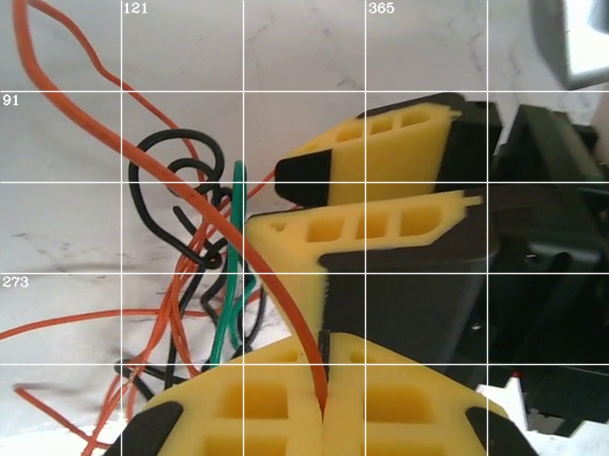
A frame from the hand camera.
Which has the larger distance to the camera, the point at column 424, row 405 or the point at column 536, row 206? point at column 536, row 206
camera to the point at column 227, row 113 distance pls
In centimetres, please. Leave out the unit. 16.9
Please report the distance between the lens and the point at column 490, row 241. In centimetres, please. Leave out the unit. 9.1
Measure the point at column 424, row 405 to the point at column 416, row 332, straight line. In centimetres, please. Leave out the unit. 3.5
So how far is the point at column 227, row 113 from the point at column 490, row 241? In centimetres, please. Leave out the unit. 11.5
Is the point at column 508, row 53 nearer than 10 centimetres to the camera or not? no
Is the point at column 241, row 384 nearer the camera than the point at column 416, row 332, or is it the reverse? point at column 241, row 384
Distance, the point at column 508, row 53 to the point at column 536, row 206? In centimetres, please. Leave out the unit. 19.7
